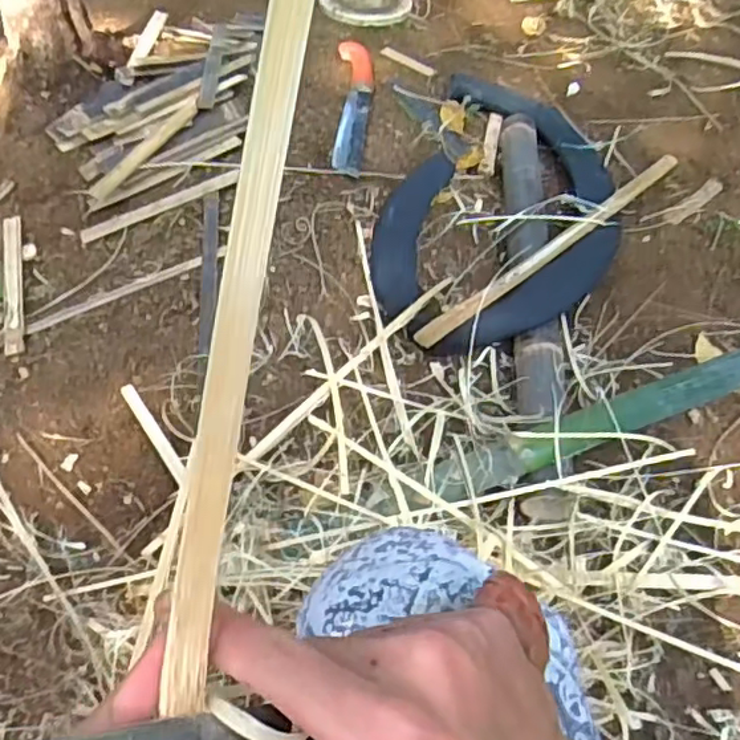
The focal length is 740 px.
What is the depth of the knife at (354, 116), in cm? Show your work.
Edges: (357, 42), (349, 175)
Actual size parallel to the image plane ≈ 24.0 cm
Apparent size = √((357 − 349)² + (175 − 42)²) = 133 px
Depth = focal length × actual size / apparent size = 740 × 24.0 / 133 = 133.5 cm
